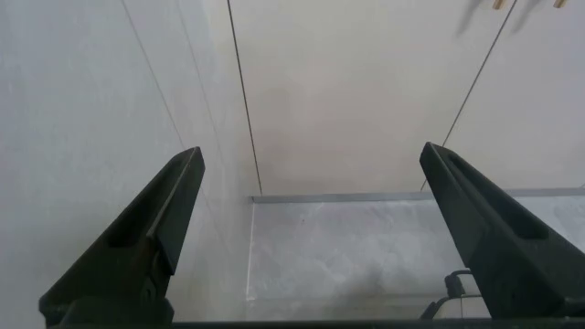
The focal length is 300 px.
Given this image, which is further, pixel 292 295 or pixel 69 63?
pixel 292 295

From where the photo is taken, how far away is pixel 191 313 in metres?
0.32

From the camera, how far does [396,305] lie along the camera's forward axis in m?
0.66

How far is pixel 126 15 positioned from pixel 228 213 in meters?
0.35

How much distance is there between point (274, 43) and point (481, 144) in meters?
0.49

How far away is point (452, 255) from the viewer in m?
0.73

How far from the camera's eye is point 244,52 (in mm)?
421

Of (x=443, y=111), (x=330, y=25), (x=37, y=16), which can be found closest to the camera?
(x=37, y=16)

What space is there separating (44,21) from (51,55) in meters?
0.01

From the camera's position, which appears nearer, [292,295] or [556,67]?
[556,67]

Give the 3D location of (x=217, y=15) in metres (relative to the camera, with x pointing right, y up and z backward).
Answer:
(-0.097, 0.194, -0.380)

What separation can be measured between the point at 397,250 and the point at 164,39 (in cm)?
69.9

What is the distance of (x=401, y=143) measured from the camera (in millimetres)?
598

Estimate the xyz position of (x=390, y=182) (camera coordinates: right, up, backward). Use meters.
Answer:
(0.231, -0.036, -0.694)

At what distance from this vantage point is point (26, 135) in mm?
116

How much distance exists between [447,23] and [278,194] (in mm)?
470

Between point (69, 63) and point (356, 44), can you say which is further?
point (356, 44)

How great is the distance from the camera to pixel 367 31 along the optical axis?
1.355 feet

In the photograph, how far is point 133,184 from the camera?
7.76 inches

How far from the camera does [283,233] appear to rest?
0.78 m

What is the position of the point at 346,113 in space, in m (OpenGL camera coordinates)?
(0.098, 0.094, -0.529)

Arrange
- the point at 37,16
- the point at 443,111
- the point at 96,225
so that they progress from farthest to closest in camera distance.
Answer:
1. the point at 443,111
2. the point at 96,225
3. the point at 37,16

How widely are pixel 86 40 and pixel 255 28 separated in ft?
0.93
